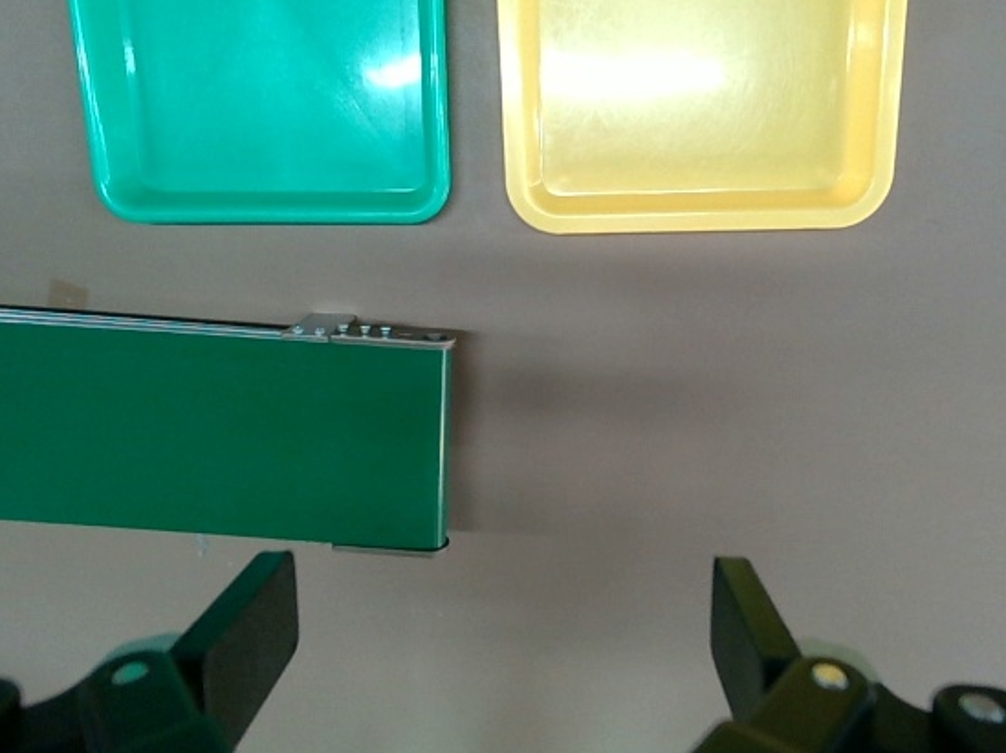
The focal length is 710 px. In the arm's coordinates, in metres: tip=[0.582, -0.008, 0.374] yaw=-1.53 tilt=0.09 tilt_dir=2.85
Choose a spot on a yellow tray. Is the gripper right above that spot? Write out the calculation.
Yellow tray: pixel (702, 24)
Where the gripper would land: (552, 297)
Gap right in the picture ~ 0.105 m
Gap up in the picture ~ 0.191 m
Picture right, in the arm's axes = (cos(yaw), sin(yaw)) = (cos(-1.53), sin(-1.53)) = (0.041, -0.999)
Picture up, in the arm's axes = (-sin(yaw), cos(yaw)) = (0.999, 0.041)
Move = gap right * picture right + gap up * picture up = 0.105 * (0.041, -0.999) + 0.191 * (0.999, 0.041) = (0.195, -0.097) m
Target = tip + move = (0.582, -0.008) + (0.195, -0.097) = (0.777, -0.105) m
Length of the move = sqrt(0.195**2 + (-0.097)**2) = 0.218 m
Lined up (within 0.02 m)? 0.218 >= 0.02, so no
